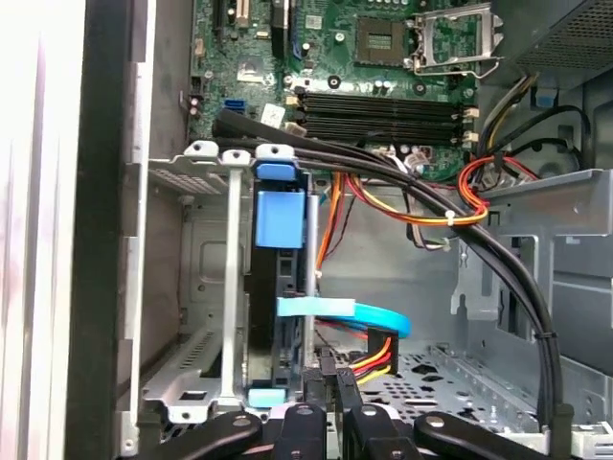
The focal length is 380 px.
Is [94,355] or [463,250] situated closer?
[94,355]

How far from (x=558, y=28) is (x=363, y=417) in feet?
0.920

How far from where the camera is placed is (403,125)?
12.54 inches

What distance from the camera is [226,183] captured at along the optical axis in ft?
0.833

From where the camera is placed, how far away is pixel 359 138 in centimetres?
31.3

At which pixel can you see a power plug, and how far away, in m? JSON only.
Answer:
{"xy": [378, 356], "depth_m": 0.193}

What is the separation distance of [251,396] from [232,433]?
7.0 centimetres

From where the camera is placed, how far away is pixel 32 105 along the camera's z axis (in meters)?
0.321

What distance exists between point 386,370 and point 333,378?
2.25 inches

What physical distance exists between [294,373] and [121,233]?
100 millimetres

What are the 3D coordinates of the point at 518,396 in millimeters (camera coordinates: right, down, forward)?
(138, 105, 244)

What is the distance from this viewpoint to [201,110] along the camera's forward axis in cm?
31.3

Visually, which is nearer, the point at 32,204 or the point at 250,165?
the point at 250,165

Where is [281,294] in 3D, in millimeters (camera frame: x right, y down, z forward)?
(-12, 29, 182)

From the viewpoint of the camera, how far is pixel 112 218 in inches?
6.15

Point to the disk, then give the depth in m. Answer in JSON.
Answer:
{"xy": [280, 288], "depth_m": 0.182}

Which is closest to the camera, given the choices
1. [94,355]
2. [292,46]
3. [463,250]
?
[94,355]

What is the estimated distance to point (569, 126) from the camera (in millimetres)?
343

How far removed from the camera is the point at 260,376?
179 mm

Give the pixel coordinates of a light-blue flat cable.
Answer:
[350, 310]
